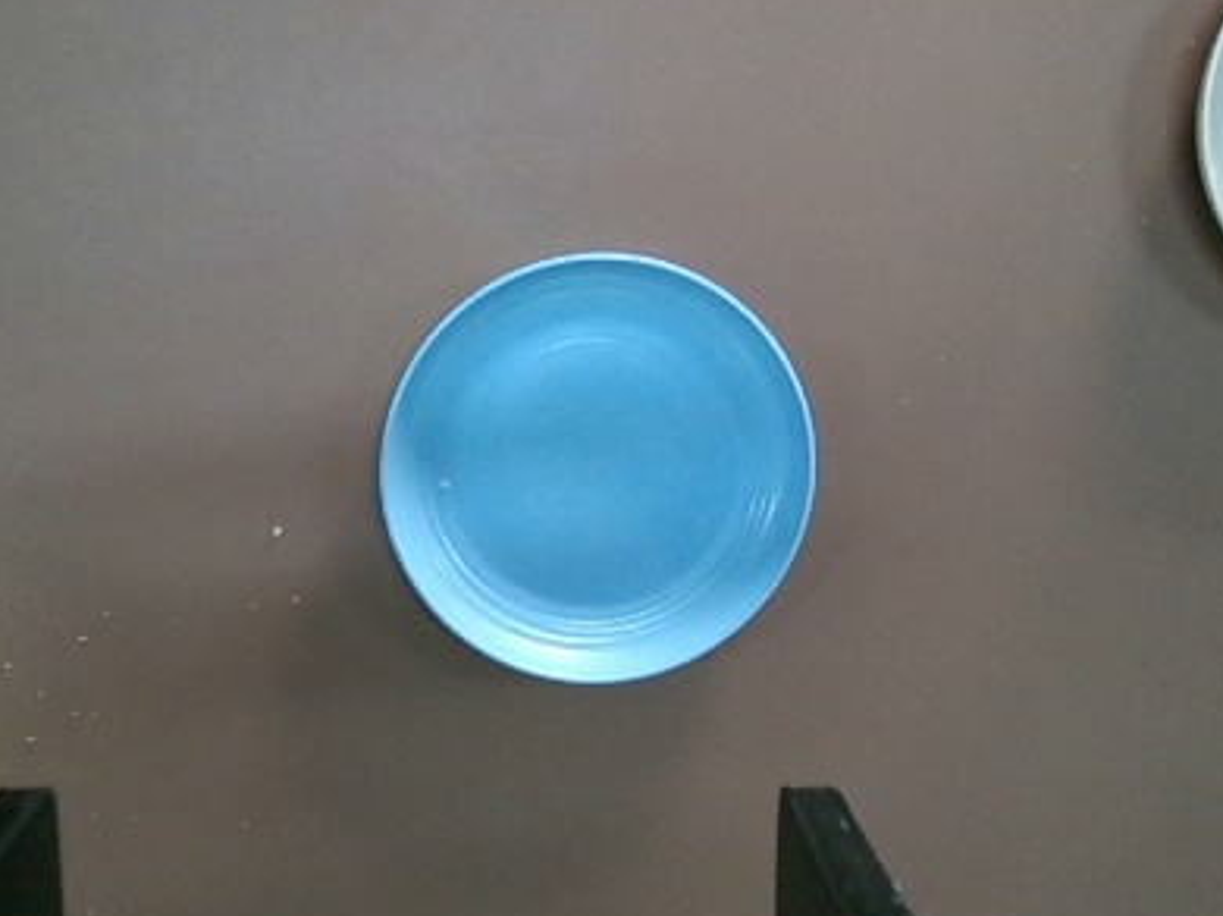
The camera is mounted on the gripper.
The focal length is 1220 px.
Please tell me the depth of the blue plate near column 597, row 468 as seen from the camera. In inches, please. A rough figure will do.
22in, roughly.
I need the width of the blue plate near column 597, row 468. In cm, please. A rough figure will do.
Maybe 20cm.
